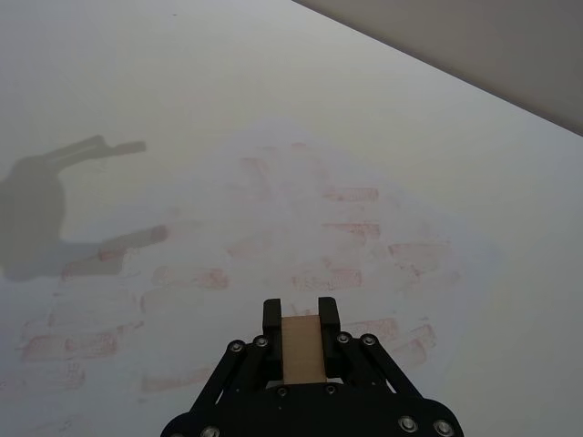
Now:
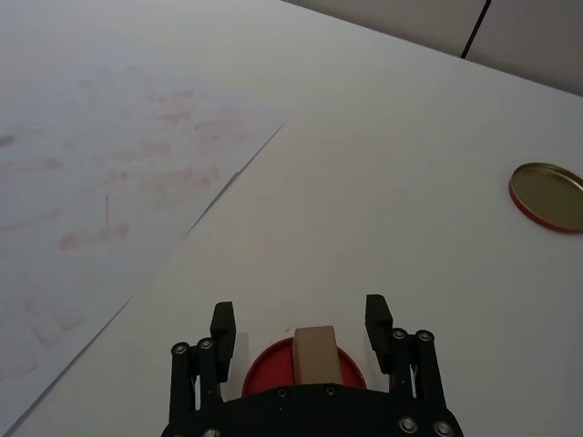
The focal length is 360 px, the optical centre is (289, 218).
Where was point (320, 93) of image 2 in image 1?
[538, 218]
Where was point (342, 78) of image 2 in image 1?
[561, 198]
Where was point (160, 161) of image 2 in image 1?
[352, 301]
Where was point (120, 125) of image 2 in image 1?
[294, 230]
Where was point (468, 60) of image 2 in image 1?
out of view
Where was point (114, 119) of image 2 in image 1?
[285, 220]
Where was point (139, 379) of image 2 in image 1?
out of view
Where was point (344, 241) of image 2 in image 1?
out of view
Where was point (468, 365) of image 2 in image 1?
out of view
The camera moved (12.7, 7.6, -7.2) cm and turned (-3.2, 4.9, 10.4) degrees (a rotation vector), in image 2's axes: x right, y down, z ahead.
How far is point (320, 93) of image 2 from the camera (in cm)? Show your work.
Same point in image 1: (538, 218)
Lens distortion: small
Corrected for the turn = (538, 218) rotated by (3.2, -4.9, -10.4) degrees = (491, 158)
Shift in x = 491 - 320 = 171 px
Pixels from centre = 491 - 289 = 202 px
Depth = (focal length × move right - pixels from centre × move ahead) / shift = (360 × 12.7 - 202 × (-7.2)) / 171 = (4572 - (-1454.4)) / 171 = 6026.4 / 171 = 35.2 cm
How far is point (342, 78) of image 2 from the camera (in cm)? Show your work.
Same point in image 1: (561, 198)
Lens distortion: small
Corrected for the turn = (561, 198) rotated by (3.2, -4.9, -10.4) degrees = (508, 136)
Shift in x = 508 - 342 = 166 px
Pixels from centre = 508 - 289 = 219 px
Depth = (focal length × move right - pixels from centre × move ahead) / shift = (360 × 12.7 - 219 × (-7.2)) / 166 = (4572 - (-1576.8)) / 166 = 6148.8 / 166 = 37.0 cm
